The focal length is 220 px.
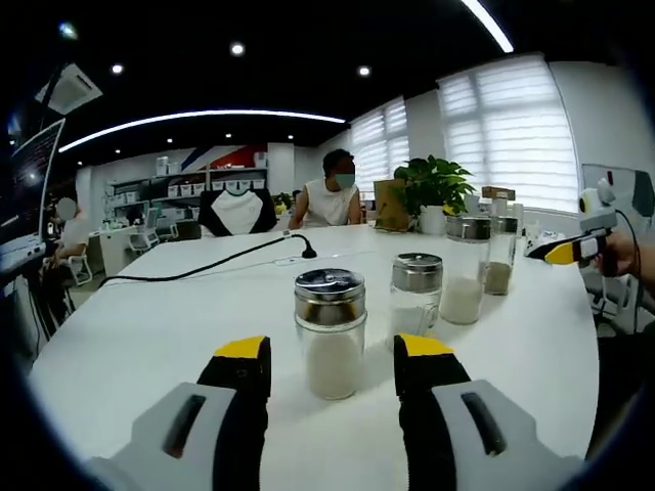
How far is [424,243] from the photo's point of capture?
689 mm

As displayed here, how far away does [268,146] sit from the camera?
460.1cm

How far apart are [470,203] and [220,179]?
4.686 meters

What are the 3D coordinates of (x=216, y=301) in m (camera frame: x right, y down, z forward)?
(-0.178, 0.086, 0.281)

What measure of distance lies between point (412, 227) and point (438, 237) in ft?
0.593

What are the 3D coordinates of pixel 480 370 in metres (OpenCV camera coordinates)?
(0.126, 0.110, 0.130)

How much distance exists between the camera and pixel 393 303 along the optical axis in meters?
0.172

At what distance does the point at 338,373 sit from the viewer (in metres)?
0.121

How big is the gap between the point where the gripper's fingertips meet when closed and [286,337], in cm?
10.8

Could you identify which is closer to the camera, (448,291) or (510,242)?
(448,291)

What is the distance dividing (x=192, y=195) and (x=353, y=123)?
3769 mm

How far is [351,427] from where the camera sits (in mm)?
100

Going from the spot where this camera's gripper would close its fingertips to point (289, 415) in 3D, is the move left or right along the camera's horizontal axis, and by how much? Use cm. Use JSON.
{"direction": "left", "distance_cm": 2.8}

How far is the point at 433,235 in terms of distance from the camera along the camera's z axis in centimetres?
86.4

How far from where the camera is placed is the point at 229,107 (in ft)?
9.670

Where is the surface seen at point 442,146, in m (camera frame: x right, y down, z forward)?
(1.375, -1.238, 2.300)

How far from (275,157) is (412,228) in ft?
15.043

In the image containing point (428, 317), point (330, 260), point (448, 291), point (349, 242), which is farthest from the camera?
point (349, 242)

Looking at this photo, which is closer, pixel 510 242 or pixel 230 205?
pixel 510 242

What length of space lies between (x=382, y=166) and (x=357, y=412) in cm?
367.2

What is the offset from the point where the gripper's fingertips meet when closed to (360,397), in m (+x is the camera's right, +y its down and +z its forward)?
(0.022, 0.062, 0.003)

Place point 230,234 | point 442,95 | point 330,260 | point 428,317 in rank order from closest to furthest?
point 428,317 < point 330,260 < point 230,234 < point 442,95

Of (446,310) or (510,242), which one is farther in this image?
(510,242)

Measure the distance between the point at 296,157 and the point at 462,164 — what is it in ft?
13.638

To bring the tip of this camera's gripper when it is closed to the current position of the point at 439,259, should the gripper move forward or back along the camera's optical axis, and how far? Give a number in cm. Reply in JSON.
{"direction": "forward", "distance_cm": 4.0}

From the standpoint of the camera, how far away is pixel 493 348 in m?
0.153

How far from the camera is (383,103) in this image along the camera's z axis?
3.083m
